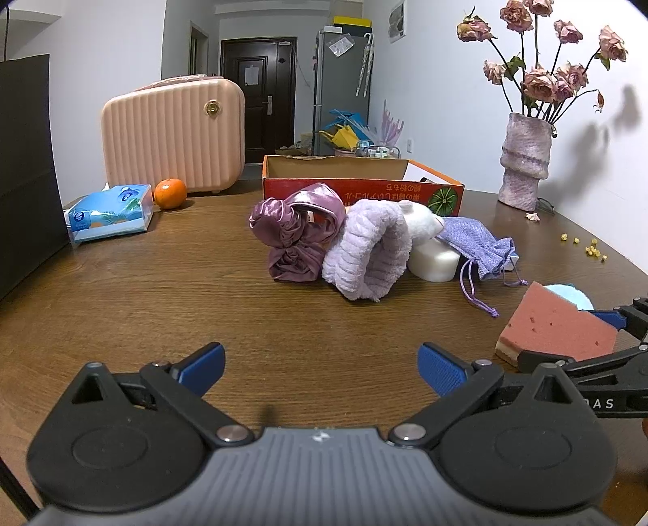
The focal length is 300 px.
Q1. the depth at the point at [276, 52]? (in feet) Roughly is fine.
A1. 12 ft

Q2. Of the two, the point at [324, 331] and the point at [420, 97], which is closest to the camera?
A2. The point at [324, 331]

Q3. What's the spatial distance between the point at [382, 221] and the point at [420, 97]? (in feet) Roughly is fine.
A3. 6 ft

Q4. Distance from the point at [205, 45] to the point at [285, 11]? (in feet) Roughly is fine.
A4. 5 ft

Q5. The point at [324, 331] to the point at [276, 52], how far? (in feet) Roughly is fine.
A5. 16 ft

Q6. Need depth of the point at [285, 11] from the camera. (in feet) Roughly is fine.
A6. 11 ft

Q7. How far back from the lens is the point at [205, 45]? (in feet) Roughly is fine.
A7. 10 ft

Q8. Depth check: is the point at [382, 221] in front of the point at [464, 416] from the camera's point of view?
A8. No

